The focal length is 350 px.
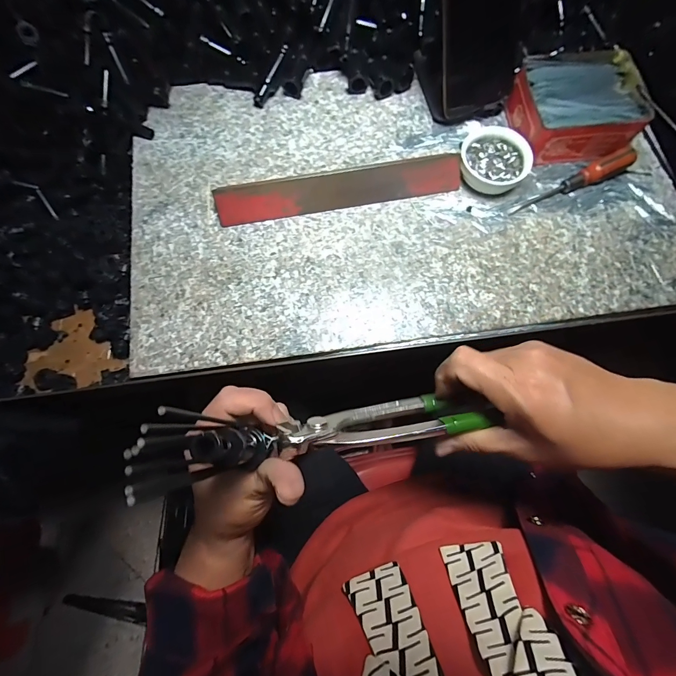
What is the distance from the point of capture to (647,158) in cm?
40.0

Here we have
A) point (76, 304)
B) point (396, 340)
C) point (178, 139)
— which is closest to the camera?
point (396, 340)

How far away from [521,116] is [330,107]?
218 millimetres

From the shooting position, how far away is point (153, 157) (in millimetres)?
408

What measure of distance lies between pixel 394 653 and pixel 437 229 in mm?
355

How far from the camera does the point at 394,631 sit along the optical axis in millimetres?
201

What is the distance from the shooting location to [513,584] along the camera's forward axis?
0.680ft

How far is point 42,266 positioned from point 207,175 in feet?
0.639

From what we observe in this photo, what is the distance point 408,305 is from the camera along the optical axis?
0.350m

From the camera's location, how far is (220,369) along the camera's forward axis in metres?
0.336

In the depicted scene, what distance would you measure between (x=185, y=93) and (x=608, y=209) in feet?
1.672

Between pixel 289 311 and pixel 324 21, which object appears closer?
pixel 289 311

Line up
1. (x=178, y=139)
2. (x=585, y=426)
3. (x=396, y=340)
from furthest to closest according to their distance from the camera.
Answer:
1. (x=178, y=139)
2. (x=396, y=340)
3. (x=585, y=426)

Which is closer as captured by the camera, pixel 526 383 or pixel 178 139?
pixel 526 383

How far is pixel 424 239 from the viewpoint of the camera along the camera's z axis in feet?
1.221

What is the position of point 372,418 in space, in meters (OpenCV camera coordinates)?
(0.023, 0.054, 0.230)

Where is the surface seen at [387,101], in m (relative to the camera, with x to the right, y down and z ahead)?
(0.061, -0.286, 0.429)

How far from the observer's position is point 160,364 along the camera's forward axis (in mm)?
336

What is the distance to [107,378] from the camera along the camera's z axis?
35.2 centimetres

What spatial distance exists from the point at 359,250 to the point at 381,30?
0.282 meters

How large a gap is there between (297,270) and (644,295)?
35.6cm

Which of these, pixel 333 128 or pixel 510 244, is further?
pixel 333 128

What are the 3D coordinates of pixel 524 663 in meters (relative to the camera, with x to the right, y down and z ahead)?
(0.089, 0.156, 0.160)
